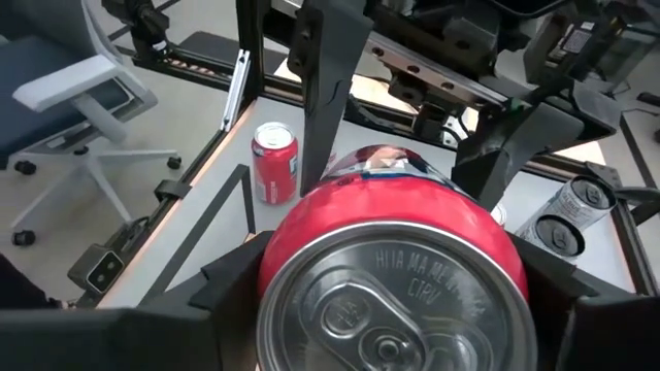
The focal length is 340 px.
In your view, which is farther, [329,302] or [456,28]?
[456,28]

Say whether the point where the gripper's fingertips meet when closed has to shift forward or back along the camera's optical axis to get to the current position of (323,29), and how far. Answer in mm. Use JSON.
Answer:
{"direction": "forward", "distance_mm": 24}

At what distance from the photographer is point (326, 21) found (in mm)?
132

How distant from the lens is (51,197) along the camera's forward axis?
1382mm

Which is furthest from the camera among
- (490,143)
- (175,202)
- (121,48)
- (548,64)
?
(548,64)

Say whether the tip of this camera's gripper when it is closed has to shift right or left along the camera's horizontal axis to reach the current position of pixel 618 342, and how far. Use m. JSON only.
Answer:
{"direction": "right", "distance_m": 0.032}

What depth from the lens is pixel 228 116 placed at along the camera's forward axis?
24.74 inches

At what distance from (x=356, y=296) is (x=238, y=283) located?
0.03 metres

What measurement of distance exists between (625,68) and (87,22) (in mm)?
3278

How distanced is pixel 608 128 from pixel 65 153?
139.2 cm

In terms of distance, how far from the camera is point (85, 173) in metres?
1.46

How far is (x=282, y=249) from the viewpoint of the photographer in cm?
6.8

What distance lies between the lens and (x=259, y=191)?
1.688ft

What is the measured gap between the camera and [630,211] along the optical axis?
24.54 inches

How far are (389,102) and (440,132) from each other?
0.14 metres

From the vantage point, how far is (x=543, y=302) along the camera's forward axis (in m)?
0.07

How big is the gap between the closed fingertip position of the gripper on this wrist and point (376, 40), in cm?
10.3

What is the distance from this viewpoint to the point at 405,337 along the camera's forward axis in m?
0.06

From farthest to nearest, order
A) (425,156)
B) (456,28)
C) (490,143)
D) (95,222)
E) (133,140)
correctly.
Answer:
(133,140) > (95,222) > (425,156) > (490,143) > (456,28)

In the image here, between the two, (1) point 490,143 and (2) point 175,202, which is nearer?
(1) point 490,143

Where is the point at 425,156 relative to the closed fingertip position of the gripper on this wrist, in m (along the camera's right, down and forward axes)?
(0.167, -0.078, 0.520)

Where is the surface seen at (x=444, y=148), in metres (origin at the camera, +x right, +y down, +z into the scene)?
(0.221, -0.076, 0.648)

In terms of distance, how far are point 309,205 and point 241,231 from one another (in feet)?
1.46

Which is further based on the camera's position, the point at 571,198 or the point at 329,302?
the point at 571,198

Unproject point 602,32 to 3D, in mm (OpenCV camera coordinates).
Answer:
(1882, -1079, 2284)

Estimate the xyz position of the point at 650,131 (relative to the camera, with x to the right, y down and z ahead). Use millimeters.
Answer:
(2259, -401, 2335)

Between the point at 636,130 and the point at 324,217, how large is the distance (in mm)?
3154
